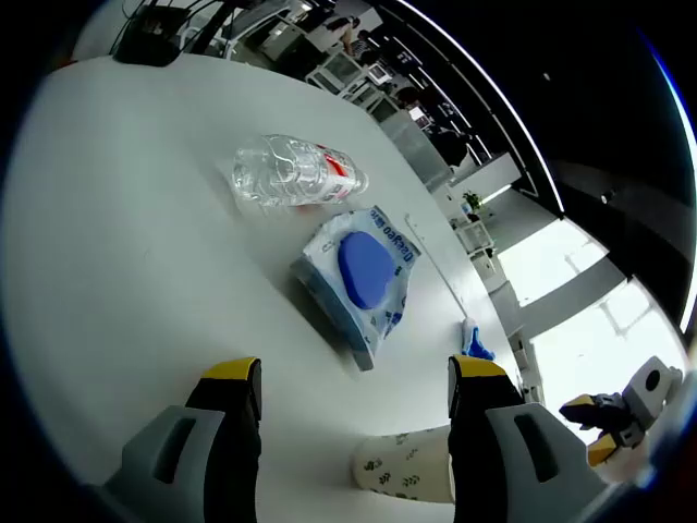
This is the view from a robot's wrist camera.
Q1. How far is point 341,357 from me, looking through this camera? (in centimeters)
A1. about 17.3 cm

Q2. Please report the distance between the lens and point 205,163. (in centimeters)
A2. about 15.1 cm

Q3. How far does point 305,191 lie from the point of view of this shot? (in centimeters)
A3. about 18.5 cm

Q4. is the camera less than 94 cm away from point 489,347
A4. yes

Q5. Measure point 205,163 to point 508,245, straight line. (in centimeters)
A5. about 481.3 cm

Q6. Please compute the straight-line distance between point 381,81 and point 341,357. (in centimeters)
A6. about 358.9 cm

